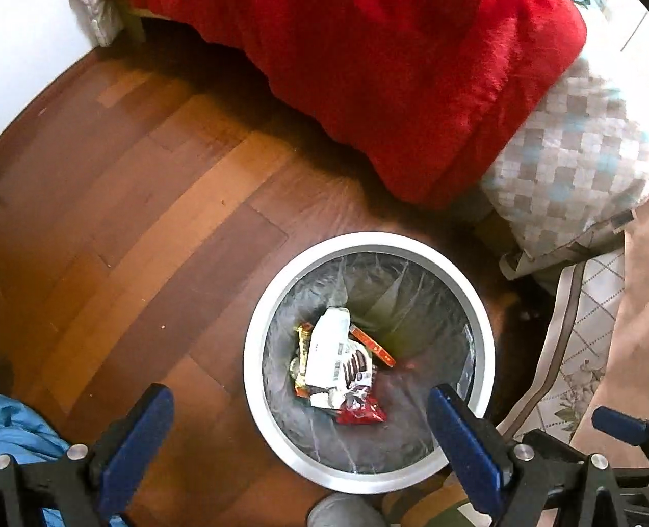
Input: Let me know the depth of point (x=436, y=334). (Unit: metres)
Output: It's roughly 0.345 metres from the lens.
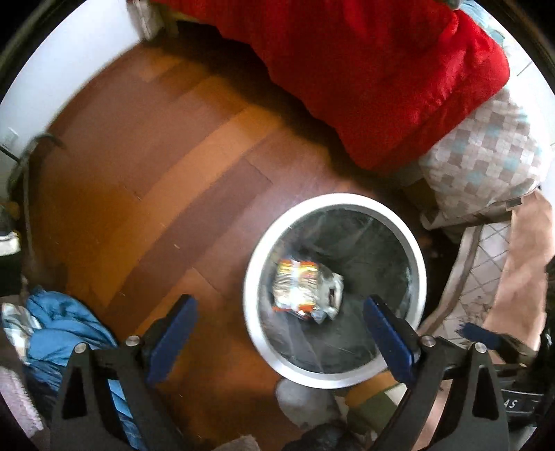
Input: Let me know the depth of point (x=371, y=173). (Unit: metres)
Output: It's roughly 0.552 metres from the lens.
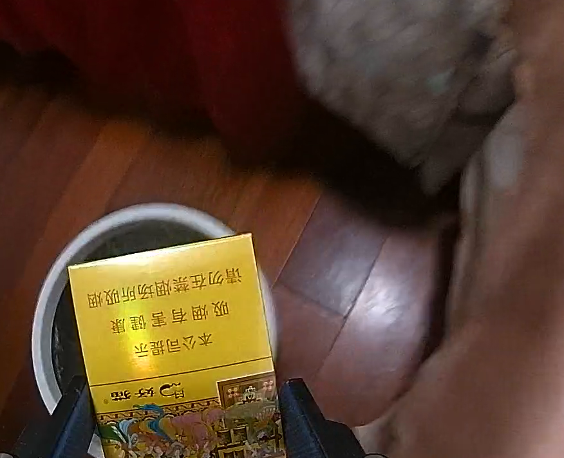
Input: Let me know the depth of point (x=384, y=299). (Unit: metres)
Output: It's roughly 0.560 metres from the lens.
